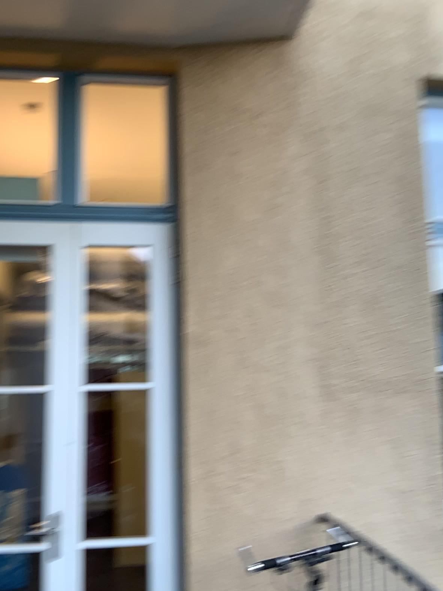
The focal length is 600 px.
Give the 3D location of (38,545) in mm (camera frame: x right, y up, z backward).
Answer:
(-924, -1261, -2976)

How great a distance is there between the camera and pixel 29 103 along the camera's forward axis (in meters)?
3.83

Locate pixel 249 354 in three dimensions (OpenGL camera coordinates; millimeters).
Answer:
(143, -304, -3100)

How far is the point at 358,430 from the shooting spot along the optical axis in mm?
3116

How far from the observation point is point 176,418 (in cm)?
319

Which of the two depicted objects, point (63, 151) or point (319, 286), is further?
point (63, 151)

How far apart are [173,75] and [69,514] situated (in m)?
2.42

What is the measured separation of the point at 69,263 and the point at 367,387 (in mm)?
1707

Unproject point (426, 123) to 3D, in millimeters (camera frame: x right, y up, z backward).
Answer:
(1162, 975, -3450)

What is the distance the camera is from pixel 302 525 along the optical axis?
301 cm

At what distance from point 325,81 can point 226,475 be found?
220 cm

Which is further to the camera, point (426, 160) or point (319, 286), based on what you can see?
point (426, 160)

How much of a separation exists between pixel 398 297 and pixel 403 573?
141 cm

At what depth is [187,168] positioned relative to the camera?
10.7 feet

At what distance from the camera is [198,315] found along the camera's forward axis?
10.3ft

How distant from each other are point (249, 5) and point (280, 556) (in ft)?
9.17

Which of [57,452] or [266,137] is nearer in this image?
[57,452]

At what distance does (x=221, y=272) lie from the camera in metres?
3.15

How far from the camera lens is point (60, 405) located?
10.1ft

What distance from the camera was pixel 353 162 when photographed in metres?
3.33

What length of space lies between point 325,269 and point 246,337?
0.56 m
